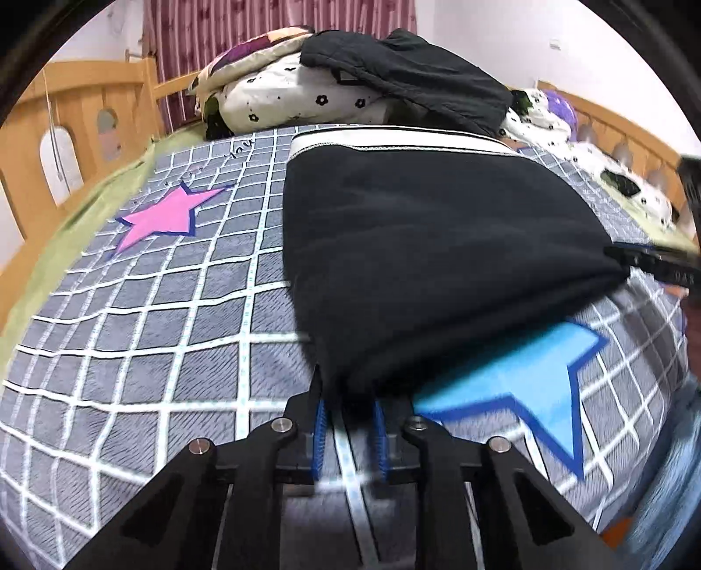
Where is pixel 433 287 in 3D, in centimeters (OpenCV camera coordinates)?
(3.5, -0.7, 10.3)

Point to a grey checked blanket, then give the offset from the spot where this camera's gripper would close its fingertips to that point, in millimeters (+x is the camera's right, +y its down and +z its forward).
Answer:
[175, 307], offset (-111, -33, 19)

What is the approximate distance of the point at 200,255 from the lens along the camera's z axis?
7.48 inches

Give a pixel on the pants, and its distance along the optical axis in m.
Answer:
(429, 246), 0.124 m

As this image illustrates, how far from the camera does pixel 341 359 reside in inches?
3.53

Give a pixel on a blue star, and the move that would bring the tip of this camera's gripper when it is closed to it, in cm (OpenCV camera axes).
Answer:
(526, 368), offset (9.1, -0.2, -1.9)

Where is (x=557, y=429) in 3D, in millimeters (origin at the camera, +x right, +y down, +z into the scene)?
(99, 58, 87)

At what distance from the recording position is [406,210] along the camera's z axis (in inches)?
6.28

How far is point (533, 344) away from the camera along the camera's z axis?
0.122 metres

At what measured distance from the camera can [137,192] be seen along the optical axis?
0.327 metres

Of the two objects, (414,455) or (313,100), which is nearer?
(414,455)

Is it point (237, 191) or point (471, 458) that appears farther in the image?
point (237, 191)

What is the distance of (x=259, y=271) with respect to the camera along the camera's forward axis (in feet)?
0.558

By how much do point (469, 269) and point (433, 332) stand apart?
0.122 ft

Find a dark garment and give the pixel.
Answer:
(408, 70)

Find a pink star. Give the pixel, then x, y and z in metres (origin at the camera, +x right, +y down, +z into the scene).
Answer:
(164, 215), at (-0.214, -0.106, 0.253)

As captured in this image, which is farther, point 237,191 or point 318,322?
point 237,191

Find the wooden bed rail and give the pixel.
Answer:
[65, 144]

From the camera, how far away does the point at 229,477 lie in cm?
6.1

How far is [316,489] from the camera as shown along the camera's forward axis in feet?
0.258

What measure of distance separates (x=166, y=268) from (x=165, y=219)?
11.0 centimetres

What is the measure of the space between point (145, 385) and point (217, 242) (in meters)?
0.132

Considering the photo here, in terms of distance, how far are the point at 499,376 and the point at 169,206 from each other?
36.8 centimetres
